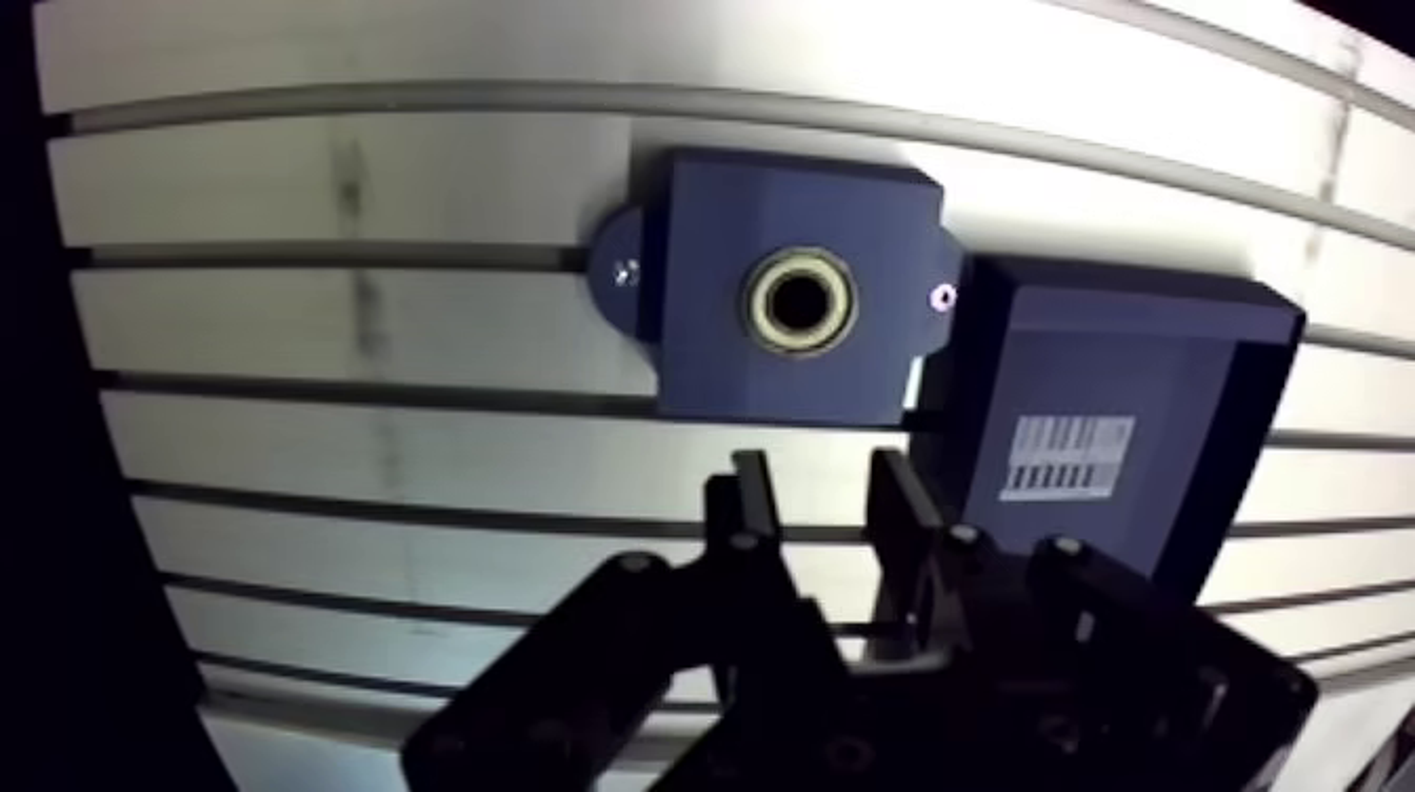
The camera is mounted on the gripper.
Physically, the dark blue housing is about 4.4 inches in length.
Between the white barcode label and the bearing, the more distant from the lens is the white barcode label.
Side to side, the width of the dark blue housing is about 3.0 inches.
